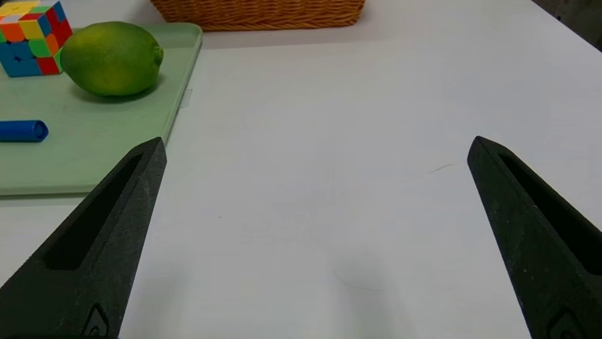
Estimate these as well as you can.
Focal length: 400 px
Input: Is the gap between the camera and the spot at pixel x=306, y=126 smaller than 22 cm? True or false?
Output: False.
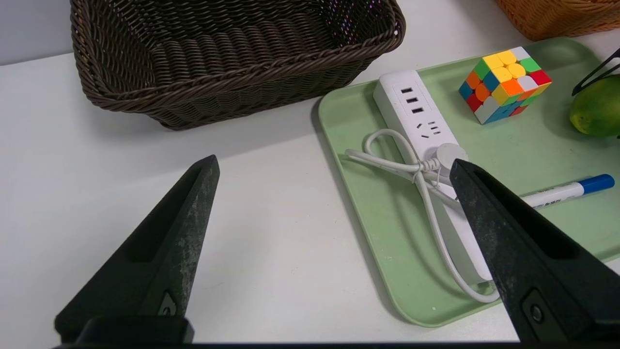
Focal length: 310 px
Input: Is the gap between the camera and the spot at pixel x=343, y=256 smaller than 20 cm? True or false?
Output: False.
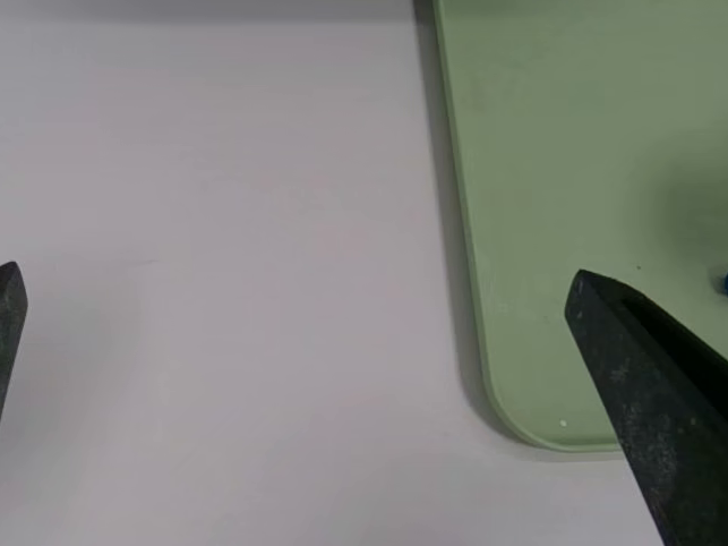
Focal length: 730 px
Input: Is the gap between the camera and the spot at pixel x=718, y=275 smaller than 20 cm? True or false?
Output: False.
